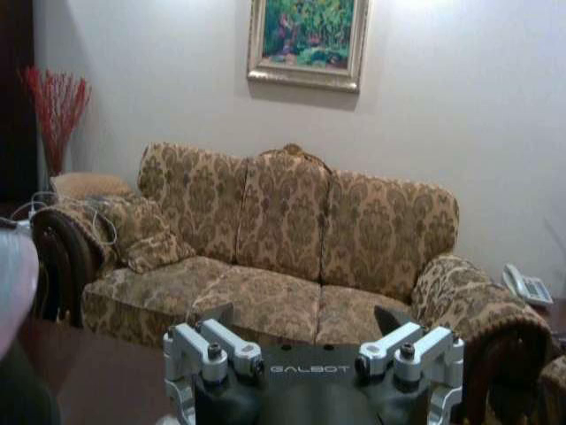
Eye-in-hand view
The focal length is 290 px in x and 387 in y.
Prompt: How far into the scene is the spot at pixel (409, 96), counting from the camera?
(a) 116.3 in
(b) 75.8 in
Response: b

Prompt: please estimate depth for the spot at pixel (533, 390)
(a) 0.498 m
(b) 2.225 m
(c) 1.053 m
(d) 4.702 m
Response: c

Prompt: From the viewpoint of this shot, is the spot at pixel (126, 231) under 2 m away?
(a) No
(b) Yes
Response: b

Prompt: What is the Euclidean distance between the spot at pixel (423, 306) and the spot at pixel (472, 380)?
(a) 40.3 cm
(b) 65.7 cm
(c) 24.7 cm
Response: a

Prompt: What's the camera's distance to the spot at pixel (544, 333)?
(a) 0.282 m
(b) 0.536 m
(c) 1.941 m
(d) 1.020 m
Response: d

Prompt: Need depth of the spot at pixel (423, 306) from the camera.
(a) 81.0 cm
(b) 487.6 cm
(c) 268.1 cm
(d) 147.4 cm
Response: d

